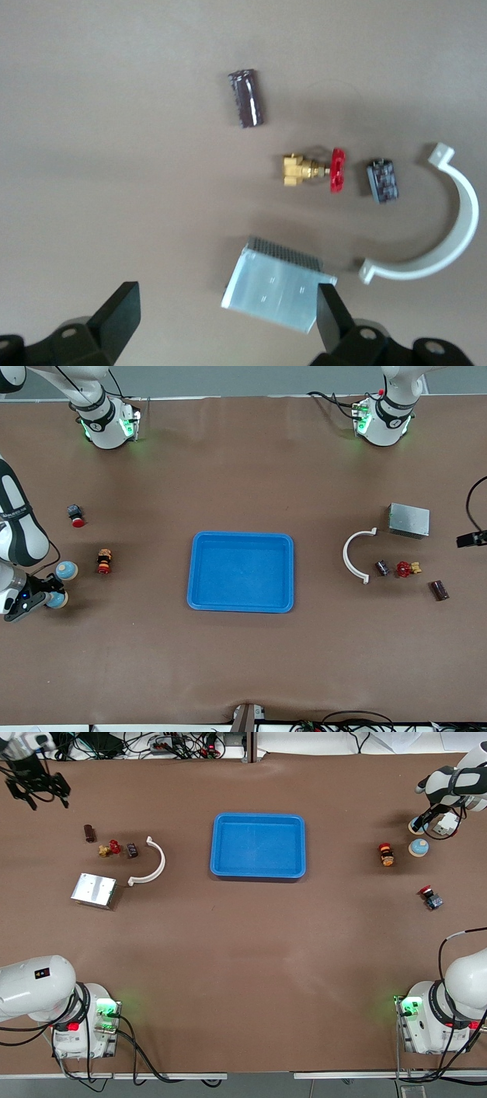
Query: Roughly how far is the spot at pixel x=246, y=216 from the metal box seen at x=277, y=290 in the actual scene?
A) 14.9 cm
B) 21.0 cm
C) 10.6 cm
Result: C) 10.6 cm
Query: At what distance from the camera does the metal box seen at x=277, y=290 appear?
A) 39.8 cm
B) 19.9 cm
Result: A) 39.8 cm
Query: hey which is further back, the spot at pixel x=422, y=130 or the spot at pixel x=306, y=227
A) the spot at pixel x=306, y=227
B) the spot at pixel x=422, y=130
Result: A) the spot at pixel x=306, y=227
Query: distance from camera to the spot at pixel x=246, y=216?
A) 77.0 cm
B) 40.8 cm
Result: B) 40.8 cm
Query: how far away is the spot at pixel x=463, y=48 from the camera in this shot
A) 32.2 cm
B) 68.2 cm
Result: A) 32.2 cm
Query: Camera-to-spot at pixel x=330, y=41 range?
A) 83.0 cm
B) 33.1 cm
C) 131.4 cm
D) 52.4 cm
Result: B) 33.1 cm
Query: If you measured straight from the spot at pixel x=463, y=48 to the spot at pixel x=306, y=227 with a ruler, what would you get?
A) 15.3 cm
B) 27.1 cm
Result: B) 27.1 cm
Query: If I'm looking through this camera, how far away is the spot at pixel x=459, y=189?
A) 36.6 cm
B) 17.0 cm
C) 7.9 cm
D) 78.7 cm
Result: A) 36.6 cm
